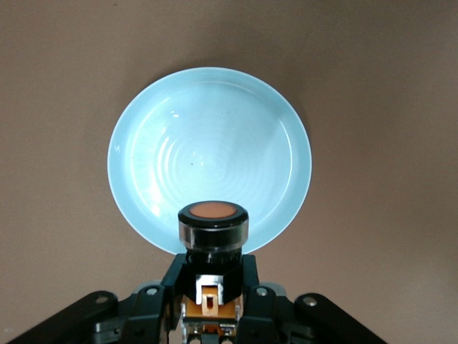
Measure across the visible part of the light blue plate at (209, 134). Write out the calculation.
True size ≈ 18.3 cm
Edge pixels: (108, 161), (310, 159)
Size in the image = √((310 − 108)² + (161 − 159)²) = 202 px
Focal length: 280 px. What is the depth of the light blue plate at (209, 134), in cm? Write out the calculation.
Depth = focal length × true size ÷ size in the image = 280 × 18.3 ÷ 202 = 25.4 cm
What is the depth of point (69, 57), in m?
0.228
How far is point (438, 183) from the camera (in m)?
0.297
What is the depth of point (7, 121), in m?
0.241
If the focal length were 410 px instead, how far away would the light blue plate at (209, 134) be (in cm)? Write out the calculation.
Depth = focal length × true size ÷ size in the image = 410 × 18.3 ÷ 202 = 37.1 cm
